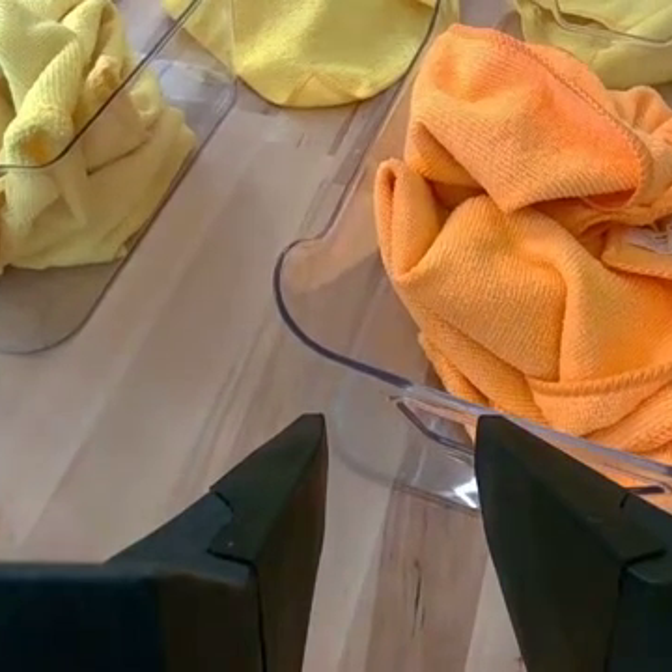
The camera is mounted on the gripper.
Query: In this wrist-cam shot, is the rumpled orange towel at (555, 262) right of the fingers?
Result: Yes
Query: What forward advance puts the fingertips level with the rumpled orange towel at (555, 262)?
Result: 137 millimeters
